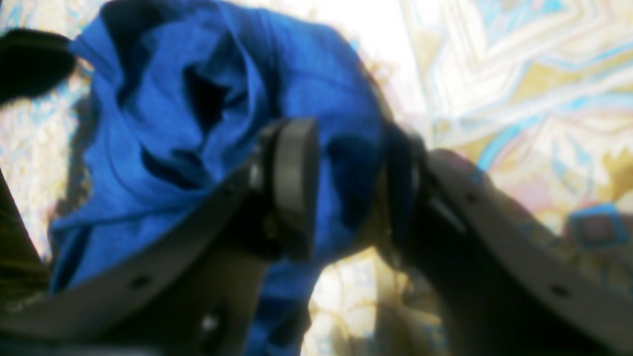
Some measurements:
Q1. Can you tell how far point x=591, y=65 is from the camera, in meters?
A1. 0.106 m

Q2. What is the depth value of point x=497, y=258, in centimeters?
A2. 6.0 cm

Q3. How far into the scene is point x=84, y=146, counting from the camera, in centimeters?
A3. 33.2 cm

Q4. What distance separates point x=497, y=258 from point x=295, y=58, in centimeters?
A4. 11.8 cm

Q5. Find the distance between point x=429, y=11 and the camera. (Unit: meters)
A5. 0.142 m

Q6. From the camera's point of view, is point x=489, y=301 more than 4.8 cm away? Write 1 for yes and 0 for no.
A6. 1

